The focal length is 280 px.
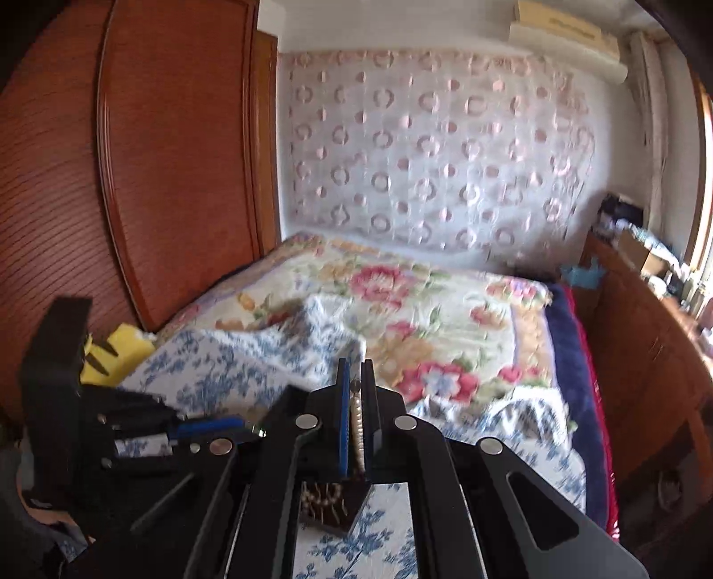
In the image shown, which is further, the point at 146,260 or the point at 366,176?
the point at 366,176

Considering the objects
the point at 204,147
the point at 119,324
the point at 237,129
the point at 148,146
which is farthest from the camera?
the point at 237,129

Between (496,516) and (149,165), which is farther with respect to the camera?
(149,165)

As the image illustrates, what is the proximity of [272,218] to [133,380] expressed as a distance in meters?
2.10

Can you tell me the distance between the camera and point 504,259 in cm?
180.2

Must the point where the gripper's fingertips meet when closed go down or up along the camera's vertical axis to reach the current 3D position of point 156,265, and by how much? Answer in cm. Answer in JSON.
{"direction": "up", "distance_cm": 16.4}

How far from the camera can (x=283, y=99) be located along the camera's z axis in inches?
67.89

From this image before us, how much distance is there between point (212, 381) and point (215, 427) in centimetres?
22.7

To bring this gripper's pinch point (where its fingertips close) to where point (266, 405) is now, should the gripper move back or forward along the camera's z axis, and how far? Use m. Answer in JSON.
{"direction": "forward", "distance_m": 0.201}

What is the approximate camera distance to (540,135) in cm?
125.0

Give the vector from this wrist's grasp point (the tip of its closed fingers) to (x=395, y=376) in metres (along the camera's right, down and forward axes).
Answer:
(0.110, 0.169, 0.596)

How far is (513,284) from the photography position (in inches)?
44.85

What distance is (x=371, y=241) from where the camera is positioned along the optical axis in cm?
214.3

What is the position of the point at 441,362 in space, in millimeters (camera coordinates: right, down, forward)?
(255, 181, 765)

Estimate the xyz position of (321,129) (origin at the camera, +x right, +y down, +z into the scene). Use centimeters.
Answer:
(-25.0, -130.0, 178.9)

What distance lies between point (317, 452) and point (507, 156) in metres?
1.98

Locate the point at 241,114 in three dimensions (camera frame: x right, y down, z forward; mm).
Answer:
(-512, -844, 957)

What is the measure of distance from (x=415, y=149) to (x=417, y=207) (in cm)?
42.9

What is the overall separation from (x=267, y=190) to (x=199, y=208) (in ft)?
4.04

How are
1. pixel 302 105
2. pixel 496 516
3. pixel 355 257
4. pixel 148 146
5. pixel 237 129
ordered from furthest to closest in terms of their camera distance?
pixel 302 105 > pixel 355 257 > pixel 237 129 > pixel 148 146 > pixel 496 516

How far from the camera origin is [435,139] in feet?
5.15

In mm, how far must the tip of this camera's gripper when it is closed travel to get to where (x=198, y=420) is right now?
128

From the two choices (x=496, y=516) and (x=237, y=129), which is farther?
(x=237, y=129)

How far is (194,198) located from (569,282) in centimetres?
194.7

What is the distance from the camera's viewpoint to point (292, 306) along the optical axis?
3.270 feet

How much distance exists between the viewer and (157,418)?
0.14 meters

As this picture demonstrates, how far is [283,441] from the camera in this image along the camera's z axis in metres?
0.07
